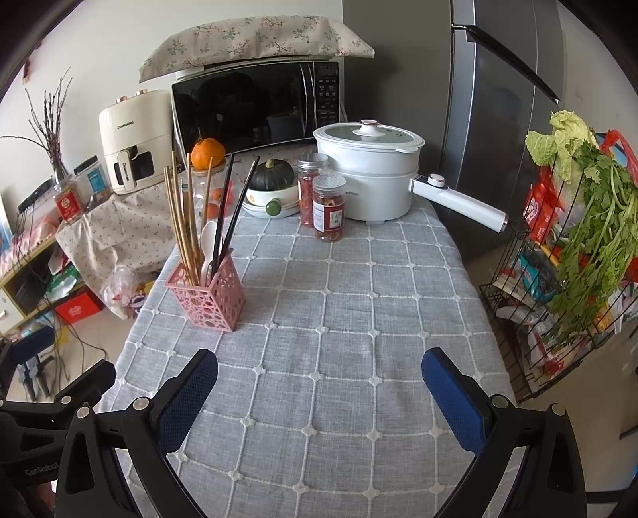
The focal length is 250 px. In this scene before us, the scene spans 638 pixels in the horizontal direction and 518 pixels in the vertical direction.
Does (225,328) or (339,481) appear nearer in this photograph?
(339,481)

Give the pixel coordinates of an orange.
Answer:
[207, 154]

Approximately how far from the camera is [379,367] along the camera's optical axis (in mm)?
290

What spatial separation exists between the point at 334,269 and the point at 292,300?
0.092 meters

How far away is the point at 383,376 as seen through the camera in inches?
11.01

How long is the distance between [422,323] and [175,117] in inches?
27.10

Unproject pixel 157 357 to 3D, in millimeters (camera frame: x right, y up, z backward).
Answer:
(-244, -115, -295)

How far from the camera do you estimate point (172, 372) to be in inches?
11.06

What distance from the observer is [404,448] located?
8.32 inches

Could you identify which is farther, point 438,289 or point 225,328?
point 438,289

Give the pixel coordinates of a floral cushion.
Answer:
(255, 44)

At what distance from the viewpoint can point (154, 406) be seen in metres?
0.062

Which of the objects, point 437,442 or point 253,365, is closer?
point 437,442

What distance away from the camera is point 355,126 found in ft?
1.608

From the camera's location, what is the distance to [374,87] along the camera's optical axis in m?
0.623

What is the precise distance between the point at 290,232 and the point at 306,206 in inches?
2.50

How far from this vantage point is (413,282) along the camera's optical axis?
1.268ft

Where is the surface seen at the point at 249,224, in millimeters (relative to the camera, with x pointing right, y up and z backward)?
(-158, 122, -515)

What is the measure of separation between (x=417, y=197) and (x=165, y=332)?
62.9cm
